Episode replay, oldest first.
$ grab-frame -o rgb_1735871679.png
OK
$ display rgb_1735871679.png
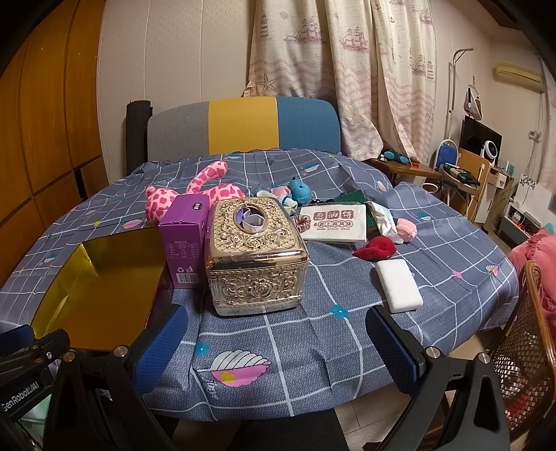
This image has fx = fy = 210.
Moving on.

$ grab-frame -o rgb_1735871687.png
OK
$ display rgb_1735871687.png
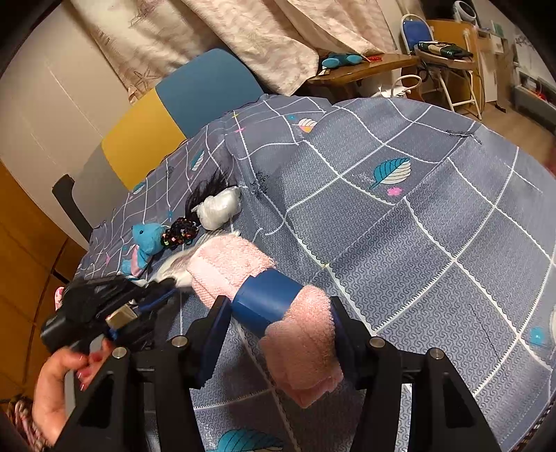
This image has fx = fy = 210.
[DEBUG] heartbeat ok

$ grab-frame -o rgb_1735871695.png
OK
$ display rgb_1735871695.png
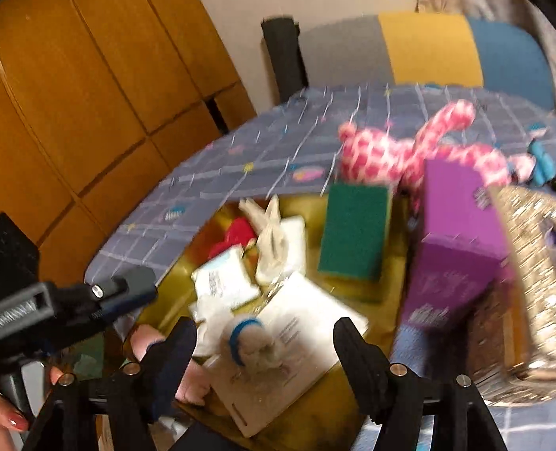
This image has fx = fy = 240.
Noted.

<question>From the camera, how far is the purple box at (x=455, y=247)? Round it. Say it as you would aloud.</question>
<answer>eleven centimetres</answer>
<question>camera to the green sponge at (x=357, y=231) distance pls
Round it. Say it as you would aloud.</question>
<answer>twenty-three centimetres</answer>
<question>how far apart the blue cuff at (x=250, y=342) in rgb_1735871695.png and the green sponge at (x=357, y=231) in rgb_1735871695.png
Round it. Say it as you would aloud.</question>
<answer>fifteen centimetres</answer>
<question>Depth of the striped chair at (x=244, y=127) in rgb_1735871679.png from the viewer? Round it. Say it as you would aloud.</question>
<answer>one hundred centimetres</answer>
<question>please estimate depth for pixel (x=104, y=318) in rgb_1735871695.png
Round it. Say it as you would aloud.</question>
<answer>fifteen centimetres</answer>
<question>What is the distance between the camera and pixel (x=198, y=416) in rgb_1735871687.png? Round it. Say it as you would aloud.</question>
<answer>sixteen centimetres</answer>
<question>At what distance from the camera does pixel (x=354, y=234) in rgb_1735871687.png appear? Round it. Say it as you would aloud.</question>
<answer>twenty-one centimetres</answer>
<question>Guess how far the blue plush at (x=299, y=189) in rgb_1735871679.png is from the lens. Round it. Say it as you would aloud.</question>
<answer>fifty-five centimetres</answer>
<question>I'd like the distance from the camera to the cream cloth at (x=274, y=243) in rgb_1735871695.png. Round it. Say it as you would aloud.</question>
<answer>twenty-six centimetres</answer>
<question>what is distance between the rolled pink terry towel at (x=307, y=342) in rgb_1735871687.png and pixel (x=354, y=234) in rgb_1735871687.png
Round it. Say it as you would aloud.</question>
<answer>fifteen centimetres</answer>
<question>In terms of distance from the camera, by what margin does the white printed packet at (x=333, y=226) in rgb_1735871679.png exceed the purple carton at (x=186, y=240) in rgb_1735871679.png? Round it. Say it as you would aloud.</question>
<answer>fifteen centimetres</answer>
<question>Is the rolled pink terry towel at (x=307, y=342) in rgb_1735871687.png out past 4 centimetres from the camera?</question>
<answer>yes</answer>
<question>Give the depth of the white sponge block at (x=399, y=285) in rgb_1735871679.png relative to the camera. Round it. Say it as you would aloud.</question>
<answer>twenty-nine centimetres</answer>
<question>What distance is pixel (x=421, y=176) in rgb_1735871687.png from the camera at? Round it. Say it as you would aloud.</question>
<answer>twenty-one centimetres</answer>
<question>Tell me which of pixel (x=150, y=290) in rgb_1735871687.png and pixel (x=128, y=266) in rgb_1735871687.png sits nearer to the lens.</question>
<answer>pixel (x=150, y=290) in rgb_1735871687.png</answer>
